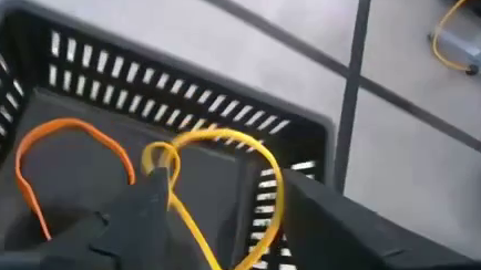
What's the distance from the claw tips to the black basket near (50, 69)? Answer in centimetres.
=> 10.9 centimetres
